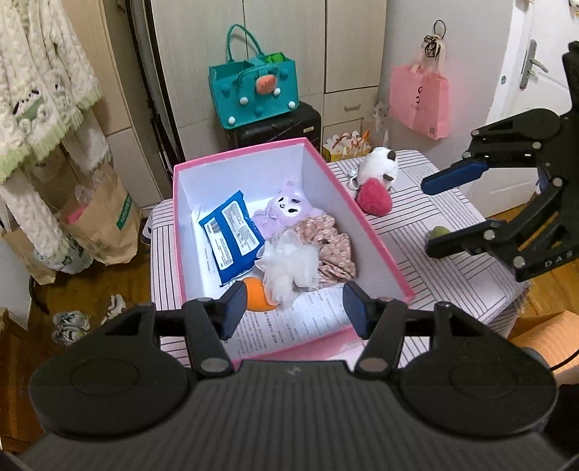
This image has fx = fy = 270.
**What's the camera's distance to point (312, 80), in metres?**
1.098 m

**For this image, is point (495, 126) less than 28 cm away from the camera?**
yes

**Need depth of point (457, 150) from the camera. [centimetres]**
94.3 cm

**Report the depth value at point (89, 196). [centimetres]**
81.5 cm

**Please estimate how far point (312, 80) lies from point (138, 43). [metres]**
0.809 m

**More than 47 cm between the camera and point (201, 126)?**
yes

